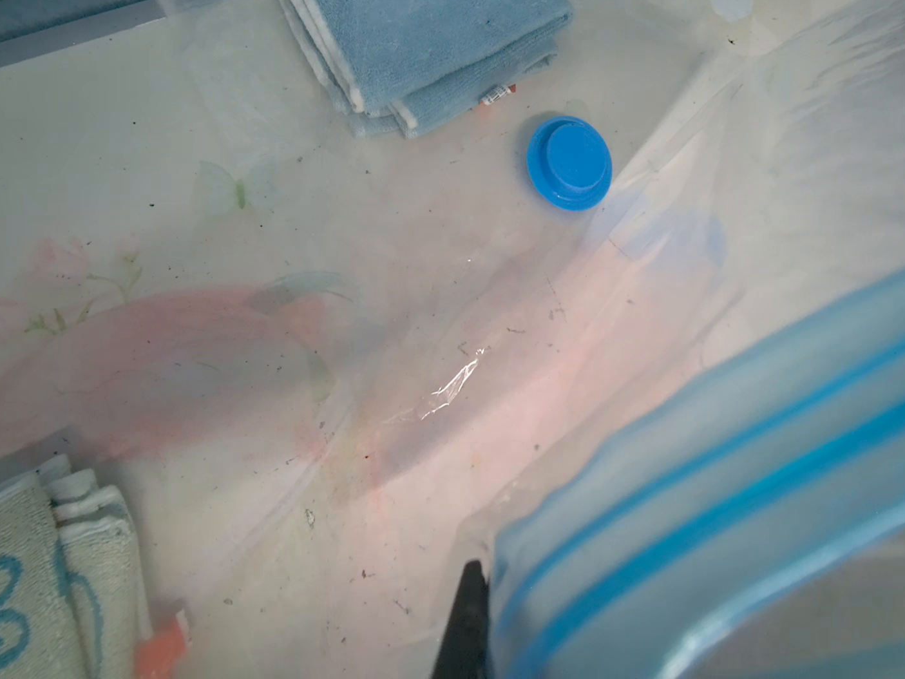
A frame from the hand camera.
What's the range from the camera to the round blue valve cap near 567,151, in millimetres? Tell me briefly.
In camera coordinates, the round blue valve cap near 567,151 has a depth of 254 mm.
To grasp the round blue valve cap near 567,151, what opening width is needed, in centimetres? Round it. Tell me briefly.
The round blue valve cap near 567,151 is roughly 5 cm across.
